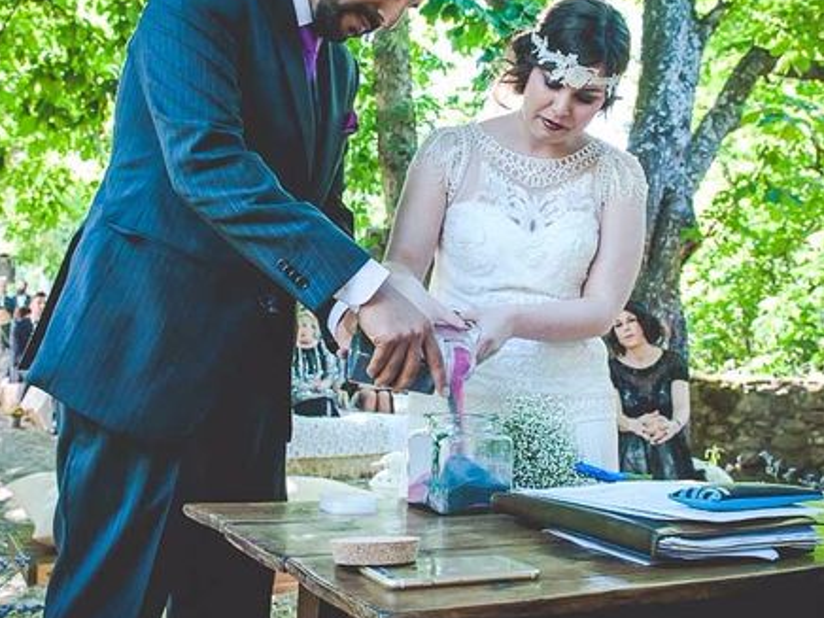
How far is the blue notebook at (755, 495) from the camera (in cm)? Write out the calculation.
Edge pixels: (671, 499), (821, 491)
Real size ≈ 23.4 cm
Size in the image = √((821 - 671)² + (499 - 491)²) = 150 px
Focal length ≈ 980 px
Distance = focal length × real size / size in the image = 980 × 23.4 / 150 = 152.9 cm
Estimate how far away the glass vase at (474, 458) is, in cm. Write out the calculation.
Edge pixels: (468, 413), (468, 511)
Real size ≈ 17.5 cm
Size in the image = 511 - 413 = 98 px
Distance = focal length × real size / size in the image = 980 × 17.5 / 98 = 175.0 cm
